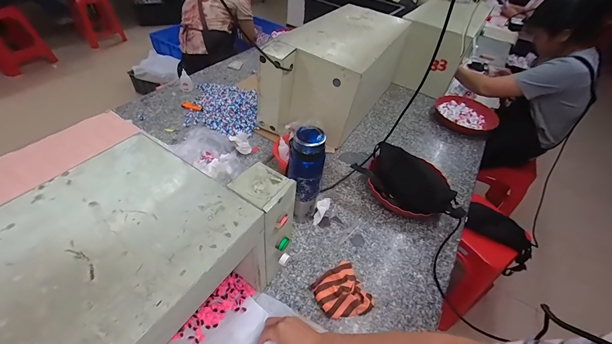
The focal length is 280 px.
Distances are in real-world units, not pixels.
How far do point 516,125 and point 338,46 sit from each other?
900 mm

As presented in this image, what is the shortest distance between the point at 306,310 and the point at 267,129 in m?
0.61

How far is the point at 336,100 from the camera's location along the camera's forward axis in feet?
2.85

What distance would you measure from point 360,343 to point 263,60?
2.415ft

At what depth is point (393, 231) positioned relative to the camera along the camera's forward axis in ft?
2.50

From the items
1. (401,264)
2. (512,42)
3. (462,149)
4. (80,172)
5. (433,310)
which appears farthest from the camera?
(512,42)

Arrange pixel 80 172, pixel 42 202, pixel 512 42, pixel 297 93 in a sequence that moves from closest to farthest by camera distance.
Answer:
1. pixel 42 202
2. pixel 80 172
3. pixel 297 93
4. pixel 512 42

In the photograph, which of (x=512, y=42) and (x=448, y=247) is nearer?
(x=448, y=247)

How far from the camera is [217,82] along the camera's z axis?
1.21 m

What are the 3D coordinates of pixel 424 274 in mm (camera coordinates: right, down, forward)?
(291, 254, 683)

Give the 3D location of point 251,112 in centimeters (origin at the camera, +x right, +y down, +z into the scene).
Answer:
(-19.7, -21.7, 101.0)

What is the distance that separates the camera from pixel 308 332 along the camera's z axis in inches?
19.00

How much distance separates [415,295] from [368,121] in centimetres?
69.4

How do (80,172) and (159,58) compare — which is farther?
(159,58)

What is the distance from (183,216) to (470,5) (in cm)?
167.3

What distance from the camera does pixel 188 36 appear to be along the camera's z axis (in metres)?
1.51

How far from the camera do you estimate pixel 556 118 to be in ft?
3.76

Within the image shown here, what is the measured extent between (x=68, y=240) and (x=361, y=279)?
1.826 feet

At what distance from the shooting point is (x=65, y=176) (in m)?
0.42

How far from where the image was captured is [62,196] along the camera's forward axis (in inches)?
15.66

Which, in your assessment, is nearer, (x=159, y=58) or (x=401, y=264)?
(x=401, y=264)

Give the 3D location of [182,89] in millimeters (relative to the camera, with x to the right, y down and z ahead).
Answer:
(-511, -340, 1143)

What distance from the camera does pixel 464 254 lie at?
1079mm
